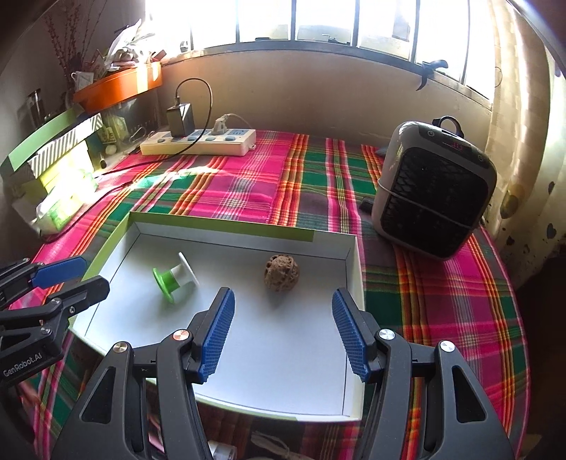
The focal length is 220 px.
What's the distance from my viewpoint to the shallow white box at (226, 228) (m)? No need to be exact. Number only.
0.20
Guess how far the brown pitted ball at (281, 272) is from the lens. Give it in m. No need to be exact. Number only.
0.17
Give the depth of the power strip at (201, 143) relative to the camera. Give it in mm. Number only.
349
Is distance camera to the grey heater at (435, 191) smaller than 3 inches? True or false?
False
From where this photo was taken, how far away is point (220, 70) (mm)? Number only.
412
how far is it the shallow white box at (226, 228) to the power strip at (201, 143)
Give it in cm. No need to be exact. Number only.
24
